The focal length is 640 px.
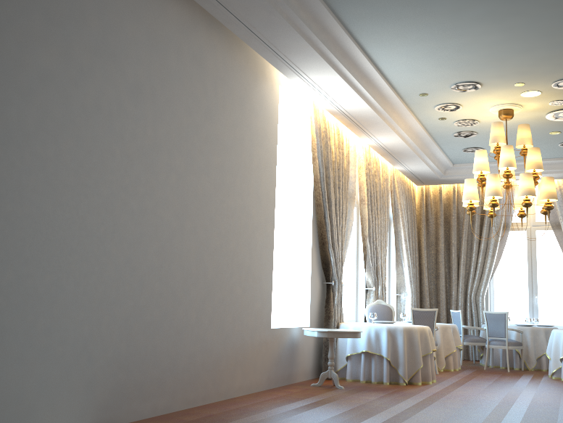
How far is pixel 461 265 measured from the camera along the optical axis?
49.2 feet

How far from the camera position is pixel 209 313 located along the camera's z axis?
6.94 metres

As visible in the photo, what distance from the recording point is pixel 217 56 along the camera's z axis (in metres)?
7.25

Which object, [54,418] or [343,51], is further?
[343,51]

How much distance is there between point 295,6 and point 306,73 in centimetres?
165

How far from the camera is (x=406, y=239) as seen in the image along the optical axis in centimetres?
1410

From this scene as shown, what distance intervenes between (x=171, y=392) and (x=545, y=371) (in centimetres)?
899

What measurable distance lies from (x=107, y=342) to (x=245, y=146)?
3.26 meters

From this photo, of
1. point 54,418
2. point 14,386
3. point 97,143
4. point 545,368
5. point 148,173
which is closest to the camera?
point 14,386

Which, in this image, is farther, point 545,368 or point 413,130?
point 545,368

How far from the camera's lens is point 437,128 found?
11.7 meters

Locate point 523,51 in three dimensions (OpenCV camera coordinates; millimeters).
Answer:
(3031, -2008, 8105)

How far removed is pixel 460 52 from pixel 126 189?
4801 mm

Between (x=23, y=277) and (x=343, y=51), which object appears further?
(x=343, y=51)

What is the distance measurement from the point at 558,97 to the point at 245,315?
588 centimetres

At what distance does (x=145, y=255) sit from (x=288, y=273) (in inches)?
166

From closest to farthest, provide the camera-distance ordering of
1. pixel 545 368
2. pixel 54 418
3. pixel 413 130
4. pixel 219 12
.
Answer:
1. pixel 54 418
2. pixel 219 12
3. pixel 413 130
4. pixel 545 368

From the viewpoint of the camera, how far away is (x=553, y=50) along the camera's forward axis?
8.06 meters

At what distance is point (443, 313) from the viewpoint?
14956mm

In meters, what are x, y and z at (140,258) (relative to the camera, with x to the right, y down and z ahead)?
(-1.29, 0.43, 5.84)

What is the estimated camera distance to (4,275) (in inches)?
174

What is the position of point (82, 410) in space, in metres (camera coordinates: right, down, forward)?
(-1.59, 1.58, 5.10)

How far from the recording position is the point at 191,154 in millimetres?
6701
